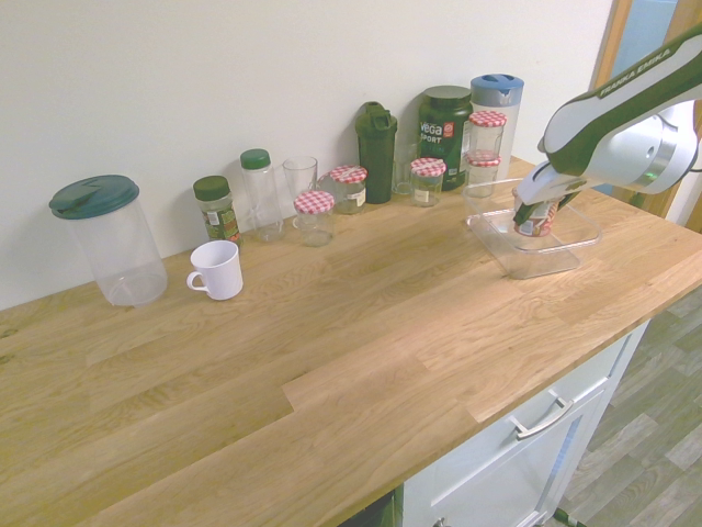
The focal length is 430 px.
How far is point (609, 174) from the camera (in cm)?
54.4
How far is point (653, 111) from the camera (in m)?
0.444
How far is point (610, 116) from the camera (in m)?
0.475
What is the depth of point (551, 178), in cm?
66.8
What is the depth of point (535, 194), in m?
0.698
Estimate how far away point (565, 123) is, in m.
0.535
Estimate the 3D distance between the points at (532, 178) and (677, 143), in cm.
19.4
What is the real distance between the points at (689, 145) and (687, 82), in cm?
15.6
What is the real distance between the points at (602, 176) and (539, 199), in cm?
17.0
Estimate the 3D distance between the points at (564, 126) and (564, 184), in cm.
19.8
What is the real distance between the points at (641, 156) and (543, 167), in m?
0.148
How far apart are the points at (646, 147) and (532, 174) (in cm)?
18.0
